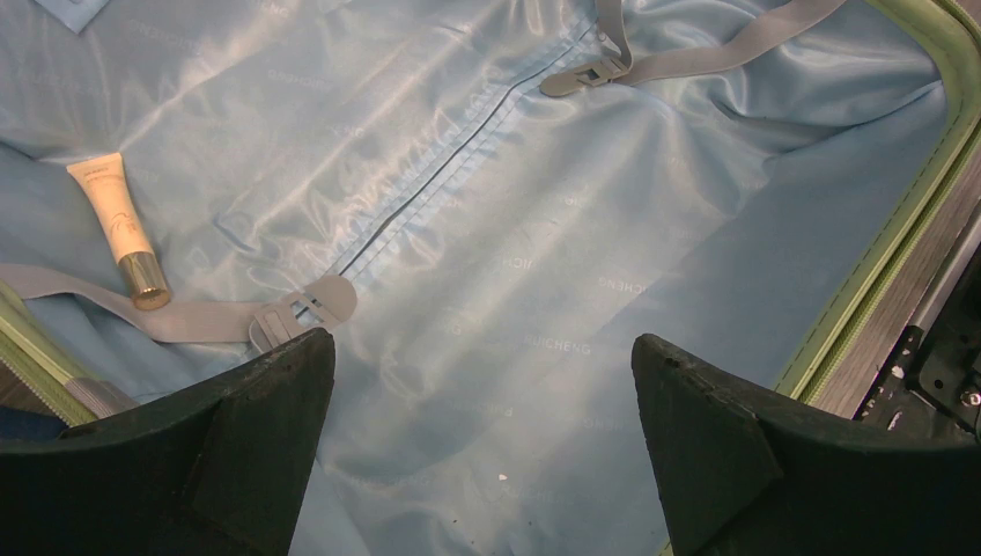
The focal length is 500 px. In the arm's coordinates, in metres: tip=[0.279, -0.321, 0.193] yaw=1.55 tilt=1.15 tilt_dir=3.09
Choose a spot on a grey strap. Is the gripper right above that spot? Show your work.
Grey strap: at (784, 29)
Spot straight below the gripper: (465, 381)
Gap right in the image ≈ 0.190 m
Gap up in the image ≈ 0.207 m
Image right, in the arm's axes = (cos(yaw), sin(yaw)) = (cos(1.55), sin(1.55)) = (0.021, 1.000)
Image up, in the arm's axes = (-sin(yaw), cos(yaw)) = (-1.000, 0.021)
Move = gap right × image right + gap up × image up = 0.190 × (0.021, 1.000) + 0.207 × (-1.000, 0.021) = (-0.203, 0.194) m
Target = tip + move = (0.279, -0.321) + (-0.203, 0.194) = (0.076, -0.127) m
Length of the move = √((-0.203)² + 0.194²) = 0.281 m
Lined up (within 0.02 m)? 0.281 ≥ 0.02, so no
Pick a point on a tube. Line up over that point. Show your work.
Tube: at (100, 176)
Spot straight below the gripper: (465, 381)
Gap right in the image ≈ -0.227 m
Gap up in the image ≈ 0.120 m
Image right, in the arm's axes = (cos(yaw), sin(yaw)) = (cos(1.55), sin(1.55)) = (0.021, 1.000)
Image up, in the arm's axes = (-sin(yaw), cos(yaw)) = (-1.000, 0.021)
Move = gap right × image right + gap up × image up = -0.227 × (0.021, 1.000) + 0.120 × (-1.000, 0.021) = (-0.125, -0.224) m
Target = tip + move = (0.279, -0.321) + (-0.125, -0.224) = (0.154, -0.545) m
Length of the move = √((-0.125)² + (-0.224)²) = 0.257 m
Lined up to begin with (within 0.02 m)? 0.257 ≥ 0.02, so no
